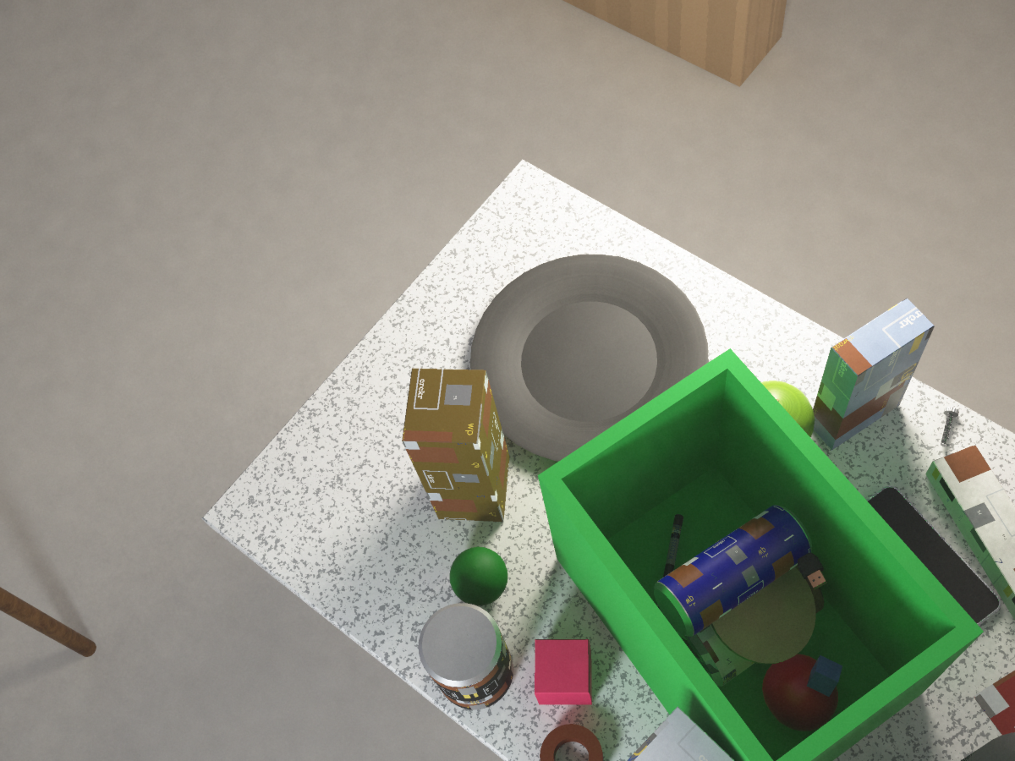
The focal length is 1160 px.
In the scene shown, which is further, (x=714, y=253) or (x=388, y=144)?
(x=388, y=144)

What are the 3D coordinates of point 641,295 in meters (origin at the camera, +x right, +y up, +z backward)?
(0.147, 0.093, -1.270)

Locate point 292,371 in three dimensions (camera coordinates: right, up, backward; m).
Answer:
(-0.404, 0.017, -2.180)

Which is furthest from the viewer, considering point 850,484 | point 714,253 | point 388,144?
point 388,144

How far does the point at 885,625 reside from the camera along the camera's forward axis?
100.4 cm

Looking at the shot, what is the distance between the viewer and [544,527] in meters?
1.173

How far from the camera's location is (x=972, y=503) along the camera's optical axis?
1.101 meters

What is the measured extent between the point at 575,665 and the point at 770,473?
0.248 m

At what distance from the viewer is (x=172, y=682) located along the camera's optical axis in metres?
1.935

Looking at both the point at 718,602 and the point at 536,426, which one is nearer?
the point at 718,602

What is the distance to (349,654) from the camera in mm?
1924

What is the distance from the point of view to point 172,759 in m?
1.878

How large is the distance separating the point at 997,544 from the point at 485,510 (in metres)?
0.484

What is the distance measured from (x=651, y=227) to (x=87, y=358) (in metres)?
1.117

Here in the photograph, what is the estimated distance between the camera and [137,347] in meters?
2.242

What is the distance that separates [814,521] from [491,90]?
5.335 feet

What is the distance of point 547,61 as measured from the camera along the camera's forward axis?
2.453 meters

